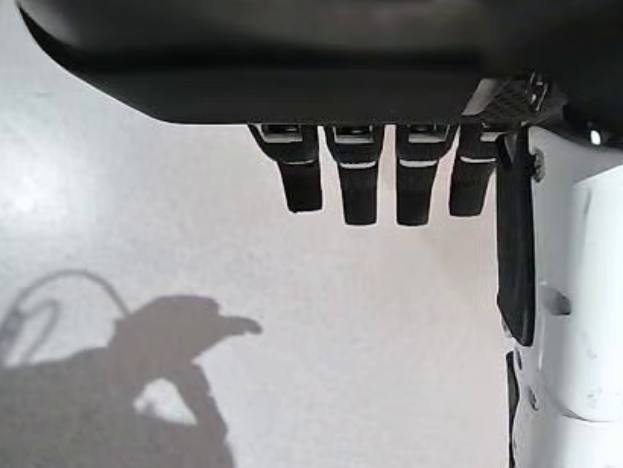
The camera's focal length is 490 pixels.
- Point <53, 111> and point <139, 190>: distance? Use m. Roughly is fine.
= 0.12
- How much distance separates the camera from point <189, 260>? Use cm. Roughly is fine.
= 59
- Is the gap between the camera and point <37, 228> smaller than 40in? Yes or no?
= Yes.
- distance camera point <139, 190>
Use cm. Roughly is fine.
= 60
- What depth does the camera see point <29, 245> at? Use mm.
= 540
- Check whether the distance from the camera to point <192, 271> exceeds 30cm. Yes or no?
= Yes.
